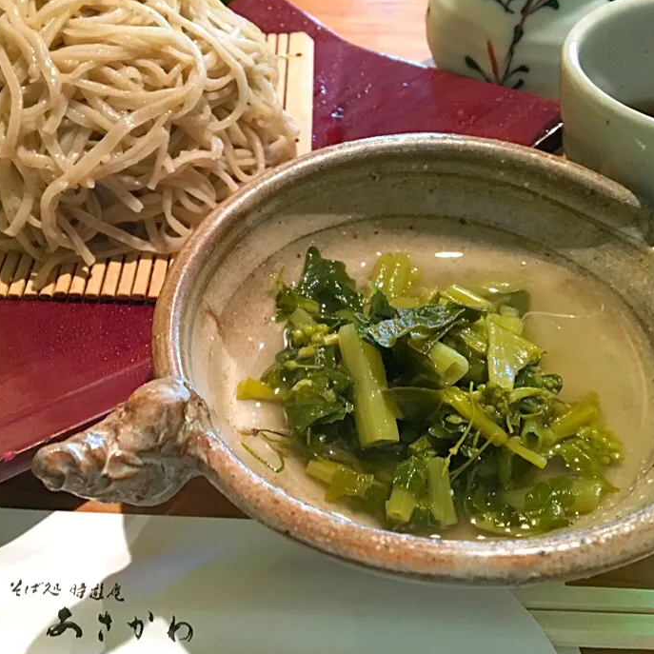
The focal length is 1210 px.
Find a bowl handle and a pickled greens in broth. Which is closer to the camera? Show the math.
Bowl handle: at (132, 447), depth ≈ 26.8 cm
Pickled greens in broth: at (429, 405), depth ≈ 31.5 cm
Compare the depths: 26.8 < 31.5
Closer to the camera: bowl handle
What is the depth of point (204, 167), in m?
0.418
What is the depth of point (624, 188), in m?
0.346
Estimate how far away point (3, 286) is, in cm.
38.8
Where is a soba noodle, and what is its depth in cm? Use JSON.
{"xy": [81, 101], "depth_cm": 39.8}
